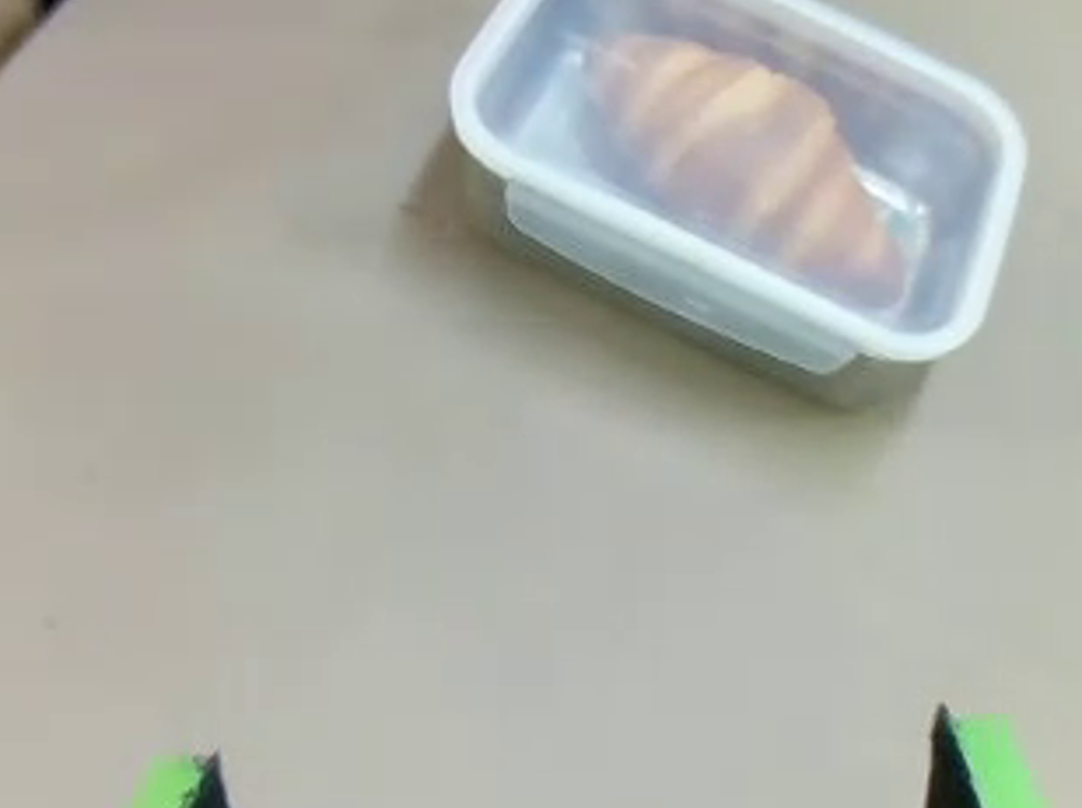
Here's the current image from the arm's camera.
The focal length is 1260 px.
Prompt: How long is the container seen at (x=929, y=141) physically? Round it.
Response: Around 20 centimeters.

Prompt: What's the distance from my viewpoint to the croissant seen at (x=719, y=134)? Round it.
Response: Around 47 centimeters.

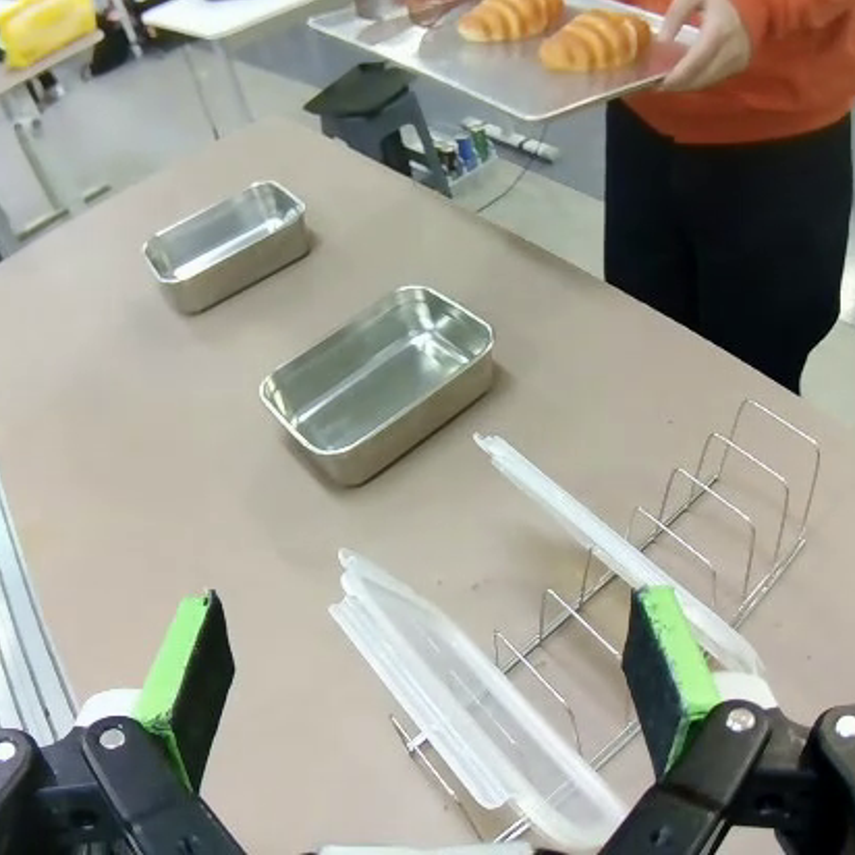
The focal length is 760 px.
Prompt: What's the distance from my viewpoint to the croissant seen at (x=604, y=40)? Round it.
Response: Around 51 centimeters.

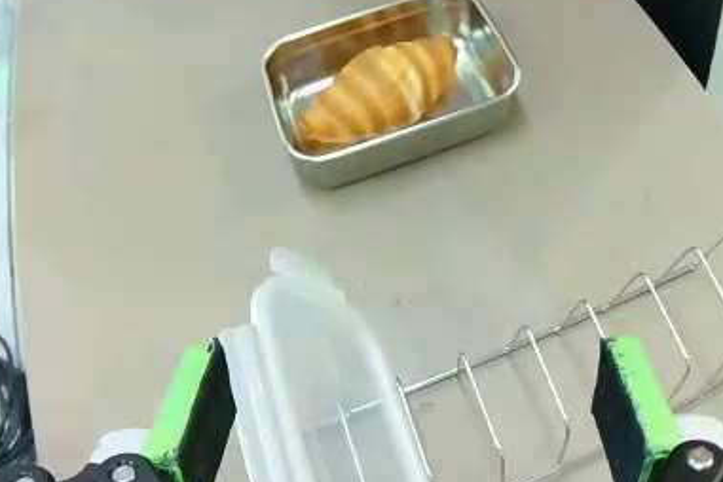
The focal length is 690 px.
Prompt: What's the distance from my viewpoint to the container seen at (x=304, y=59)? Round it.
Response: Around 58 centimeters.

